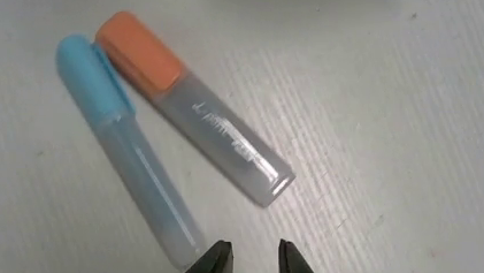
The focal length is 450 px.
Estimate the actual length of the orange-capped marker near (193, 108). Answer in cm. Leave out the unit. 11.5
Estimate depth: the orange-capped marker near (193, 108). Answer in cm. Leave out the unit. 21.3
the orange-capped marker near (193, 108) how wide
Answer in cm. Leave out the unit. 2.4
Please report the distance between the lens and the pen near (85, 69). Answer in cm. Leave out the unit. 20.3
